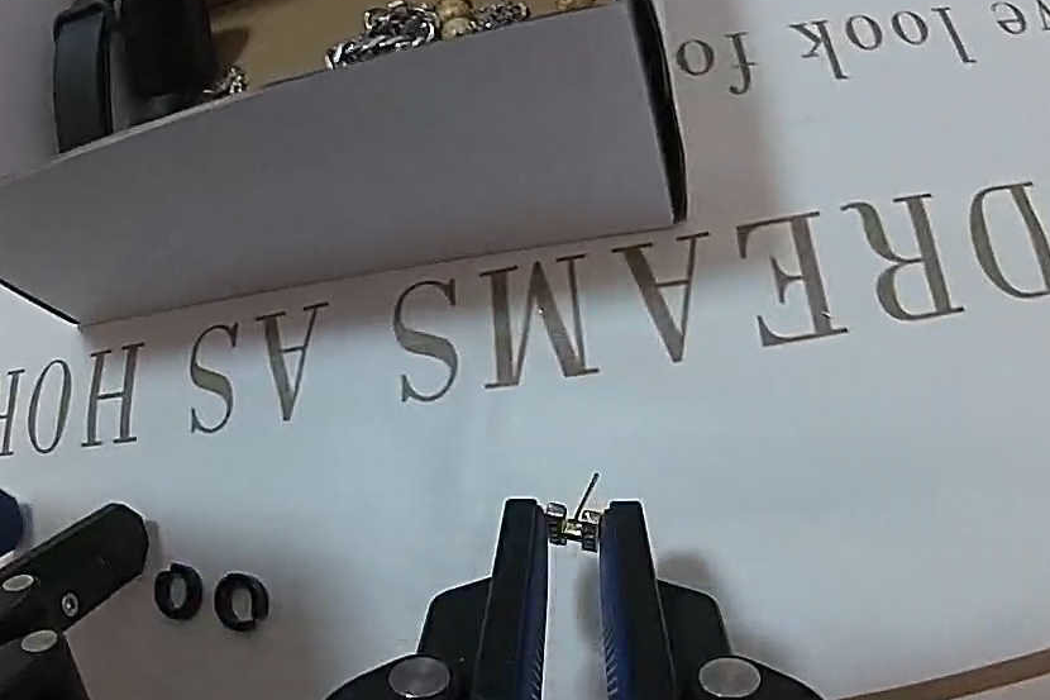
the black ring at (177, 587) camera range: 6.4 inches.
